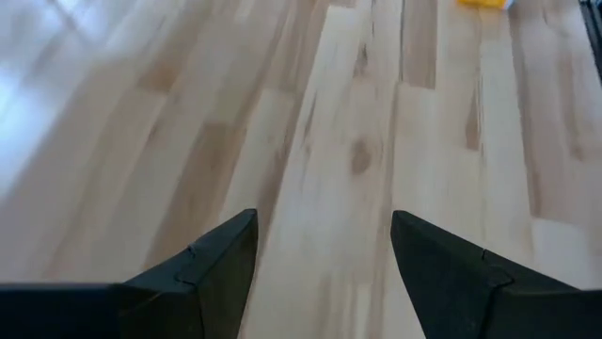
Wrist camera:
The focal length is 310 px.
[INFO] nearer item, the spot at pixel column 147, row 29 vs the spot at pixel column 440, row 247: The spot at pixel column 440, row 247.
[INFO] estimated 3D distance, the spot at pixel column 470, row 64 to the spot at pixel column 147, row 29: 14.2 in.
[INFO] the spot at pixel column 580, row 96 camera range: 12.7 in.
[INFO] measured depth of the spot at pixel column 371, row 203: 10.3 in.
